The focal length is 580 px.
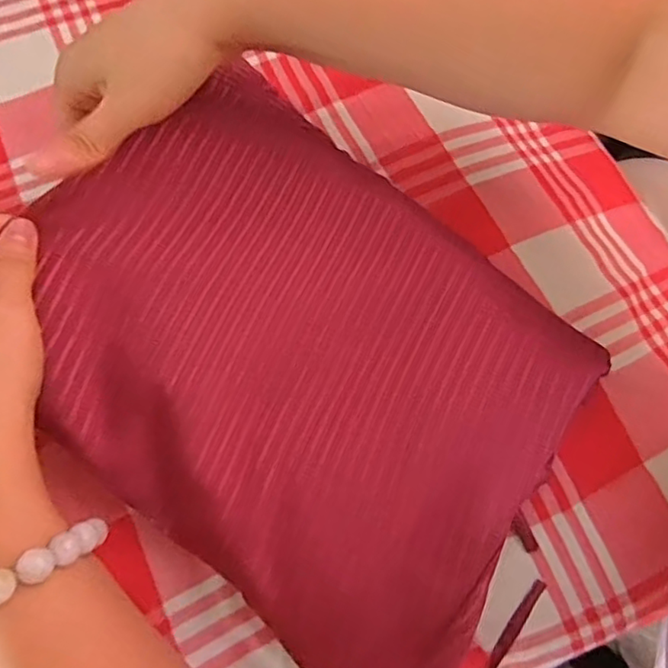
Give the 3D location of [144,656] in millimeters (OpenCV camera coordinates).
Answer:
(-77, 133, 264)

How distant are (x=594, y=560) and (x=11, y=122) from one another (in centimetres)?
48.1

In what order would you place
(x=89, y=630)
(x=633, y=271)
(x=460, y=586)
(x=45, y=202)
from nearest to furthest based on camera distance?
(x=89, y=630) < (x=460, y=586) < (x=45, y=202) < (x=633, y=271)

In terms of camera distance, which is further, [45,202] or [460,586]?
[45,202]

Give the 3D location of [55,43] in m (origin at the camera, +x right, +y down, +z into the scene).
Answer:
(-0.212, -0.224, 0.451)

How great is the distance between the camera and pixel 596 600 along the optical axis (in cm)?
32.9

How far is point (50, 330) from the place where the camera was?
0.31m

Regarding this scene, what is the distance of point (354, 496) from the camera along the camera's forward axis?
296 millimetres

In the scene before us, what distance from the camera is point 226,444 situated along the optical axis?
0.31m

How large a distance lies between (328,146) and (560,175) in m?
0.18

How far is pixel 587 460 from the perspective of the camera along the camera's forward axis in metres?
0.34

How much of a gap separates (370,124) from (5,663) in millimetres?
353

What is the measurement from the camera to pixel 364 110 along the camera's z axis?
0.41 metres

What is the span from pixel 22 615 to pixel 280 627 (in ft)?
0.36

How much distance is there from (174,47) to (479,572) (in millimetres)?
296

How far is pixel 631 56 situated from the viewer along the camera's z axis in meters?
0.27

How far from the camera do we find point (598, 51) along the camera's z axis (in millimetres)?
271

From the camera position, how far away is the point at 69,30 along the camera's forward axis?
0.45 meters

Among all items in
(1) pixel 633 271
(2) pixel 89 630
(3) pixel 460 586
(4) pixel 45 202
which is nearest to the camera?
(2) pixel 89 630

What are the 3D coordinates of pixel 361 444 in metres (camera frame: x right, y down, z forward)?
(0.016, 0.056, 0.305)

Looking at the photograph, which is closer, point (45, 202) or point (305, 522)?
point (305, 522)
